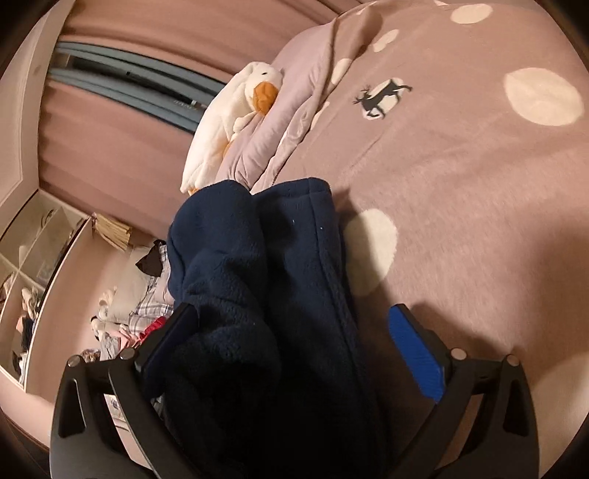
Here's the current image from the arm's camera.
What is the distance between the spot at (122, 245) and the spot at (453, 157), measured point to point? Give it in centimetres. I'd say 208.8 centimeters.
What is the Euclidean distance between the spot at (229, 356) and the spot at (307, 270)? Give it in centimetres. Just about 7.1 centimeters.
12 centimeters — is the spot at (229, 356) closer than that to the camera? Yes.
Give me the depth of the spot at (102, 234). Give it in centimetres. About 139.4 centimeters.
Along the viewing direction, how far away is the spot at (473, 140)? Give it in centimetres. Roughly 10.1 centimeters.
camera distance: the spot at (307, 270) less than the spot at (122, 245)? Yes.
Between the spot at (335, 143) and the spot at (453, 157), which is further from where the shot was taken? That would be the spot at (335, 143).
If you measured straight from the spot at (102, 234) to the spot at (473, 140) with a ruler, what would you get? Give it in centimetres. ~216.2 centimeters
